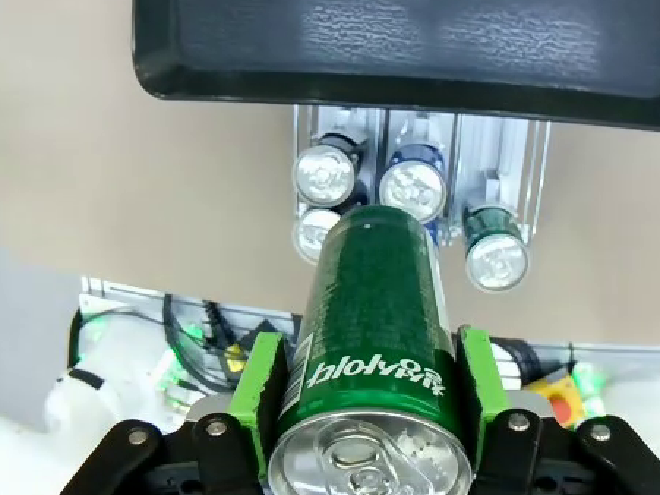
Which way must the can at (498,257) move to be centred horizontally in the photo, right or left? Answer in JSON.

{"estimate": "left"}

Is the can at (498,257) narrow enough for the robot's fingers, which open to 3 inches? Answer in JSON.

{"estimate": true}

